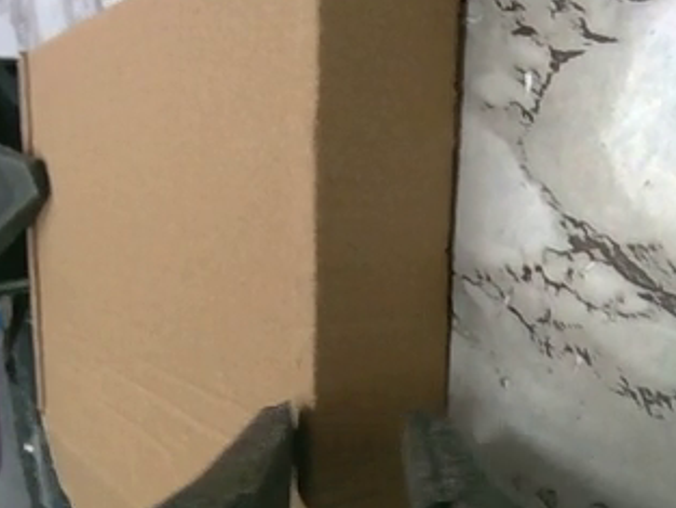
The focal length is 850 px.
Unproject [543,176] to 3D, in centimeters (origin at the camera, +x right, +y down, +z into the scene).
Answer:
(3.4, -1.3, 14.0)

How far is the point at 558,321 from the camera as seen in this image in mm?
136

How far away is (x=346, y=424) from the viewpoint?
151 millimetres

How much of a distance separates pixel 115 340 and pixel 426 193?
0.124m

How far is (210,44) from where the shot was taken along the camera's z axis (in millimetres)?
181

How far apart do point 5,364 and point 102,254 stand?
16.45 inches

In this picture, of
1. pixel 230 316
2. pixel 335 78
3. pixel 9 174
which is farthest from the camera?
pixel 9 174

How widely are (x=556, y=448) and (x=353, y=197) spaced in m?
0.054

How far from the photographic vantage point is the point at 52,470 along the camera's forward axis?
48.0 cm

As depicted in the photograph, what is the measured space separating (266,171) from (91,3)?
0.921 ft

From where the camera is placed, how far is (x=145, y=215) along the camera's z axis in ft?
0.717

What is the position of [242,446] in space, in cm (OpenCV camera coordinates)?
(-1.3, 2.7, 12.0)

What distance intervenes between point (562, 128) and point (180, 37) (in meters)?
0.097

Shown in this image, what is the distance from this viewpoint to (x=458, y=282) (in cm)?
15.9

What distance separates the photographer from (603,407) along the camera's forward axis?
0.416 feet

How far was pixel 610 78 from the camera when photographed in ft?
0.419

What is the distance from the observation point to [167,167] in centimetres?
20.5

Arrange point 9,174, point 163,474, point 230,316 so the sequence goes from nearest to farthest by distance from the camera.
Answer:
1. point 230,316
2. point 163,474
3. point 9,174

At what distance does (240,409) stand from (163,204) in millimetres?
59

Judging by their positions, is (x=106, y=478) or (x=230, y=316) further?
(x=106, y=478)

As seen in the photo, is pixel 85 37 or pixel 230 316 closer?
pixel 230 316

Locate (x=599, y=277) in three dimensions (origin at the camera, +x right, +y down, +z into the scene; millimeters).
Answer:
(40, 4, 129)

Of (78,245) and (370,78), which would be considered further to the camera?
(78,245)
